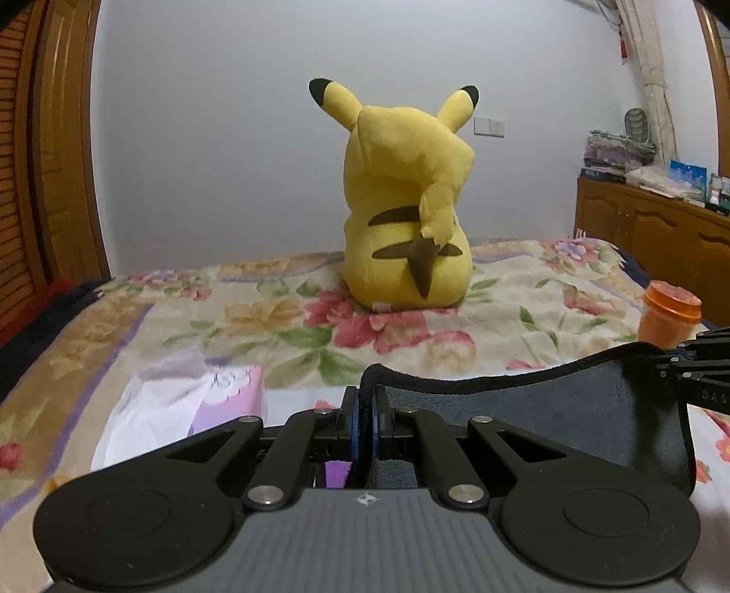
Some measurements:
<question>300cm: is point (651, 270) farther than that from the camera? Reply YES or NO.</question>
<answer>NO</answer>
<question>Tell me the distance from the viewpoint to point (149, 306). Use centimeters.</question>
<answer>Point (149, 306) has a depth from the camera of 57.1cm.</answer>
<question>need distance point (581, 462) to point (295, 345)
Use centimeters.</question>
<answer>The segment joining point (581, 462) and point (295, 345) has a length of 45.8cm.</answer>
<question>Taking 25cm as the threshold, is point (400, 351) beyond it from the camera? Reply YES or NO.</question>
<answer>YES</answer>
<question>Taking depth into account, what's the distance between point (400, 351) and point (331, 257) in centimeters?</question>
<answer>The distance separating point (400, 351) and point (331, 257) is roughly 39.5cm.</answer>
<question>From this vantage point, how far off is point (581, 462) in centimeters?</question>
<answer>Point (581, 462) appears at a camera distance of 6.4cm.</answer>
